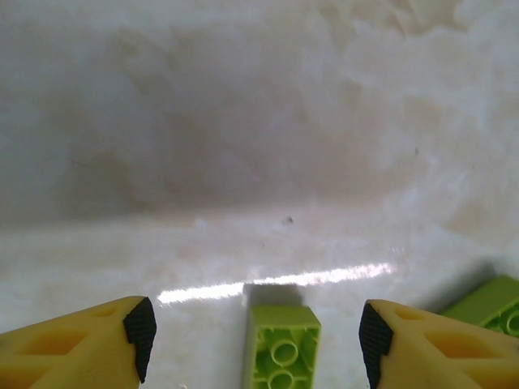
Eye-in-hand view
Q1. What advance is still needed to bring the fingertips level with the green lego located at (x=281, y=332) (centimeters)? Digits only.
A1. 4

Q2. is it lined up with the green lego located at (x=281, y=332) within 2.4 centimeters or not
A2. Nope.

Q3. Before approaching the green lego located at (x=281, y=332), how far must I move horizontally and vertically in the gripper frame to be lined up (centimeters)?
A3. 1 to the right / 6 down

